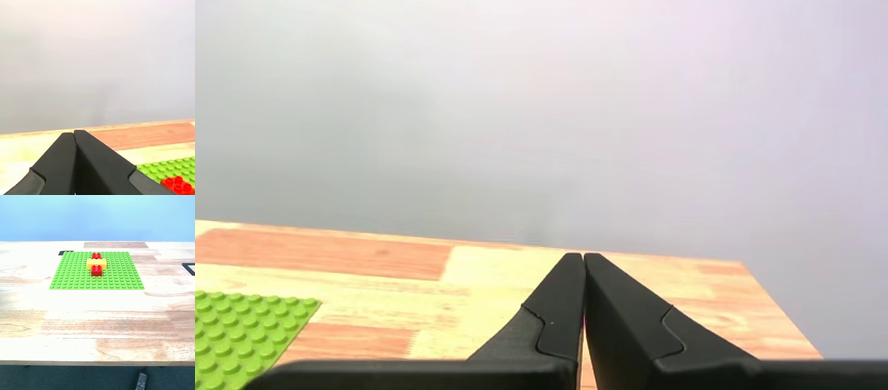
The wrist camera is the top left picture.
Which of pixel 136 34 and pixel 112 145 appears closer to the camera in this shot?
pixel 112 145

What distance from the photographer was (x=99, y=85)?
1206 mm

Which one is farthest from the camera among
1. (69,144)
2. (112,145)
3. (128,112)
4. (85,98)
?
(128,112)

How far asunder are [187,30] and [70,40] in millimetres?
520

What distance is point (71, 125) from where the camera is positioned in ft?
3.948

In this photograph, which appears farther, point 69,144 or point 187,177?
point 187,177

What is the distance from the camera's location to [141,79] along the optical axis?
4.227ft

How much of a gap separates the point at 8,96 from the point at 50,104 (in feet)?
0.534

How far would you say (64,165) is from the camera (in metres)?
0.076

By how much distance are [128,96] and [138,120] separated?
0.129 meters

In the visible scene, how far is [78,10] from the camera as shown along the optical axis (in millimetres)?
1059

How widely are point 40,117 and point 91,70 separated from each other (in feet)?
0.860

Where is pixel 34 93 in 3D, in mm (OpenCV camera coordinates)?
(-225, -14, 1080)

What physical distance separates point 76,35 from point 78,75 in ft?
0.497

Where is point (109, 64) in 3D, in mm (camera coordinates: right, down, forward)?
(42, -128, 1193)

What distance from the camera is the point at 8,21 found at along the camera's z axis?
950 mm

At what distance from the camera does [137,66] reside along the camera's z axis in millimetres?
1259

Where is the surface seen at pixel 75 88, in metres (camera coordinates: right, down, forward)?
(-0.083, -0.033, 1.158)

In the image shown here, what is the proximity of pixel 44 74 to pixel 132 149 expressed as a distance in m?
0.609

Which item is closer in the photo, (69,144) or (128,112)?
(69,144)

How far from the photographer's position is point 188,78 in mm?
1407

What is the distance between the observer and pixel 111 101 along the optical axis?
125.8 centimetres

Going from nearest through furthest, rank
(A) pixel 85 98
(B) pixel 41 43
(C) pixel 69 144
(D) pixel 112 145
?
(C) pixel 69 144
(D) pixel 112 145
(B) pixel 41 43
(A) pixel 85 98
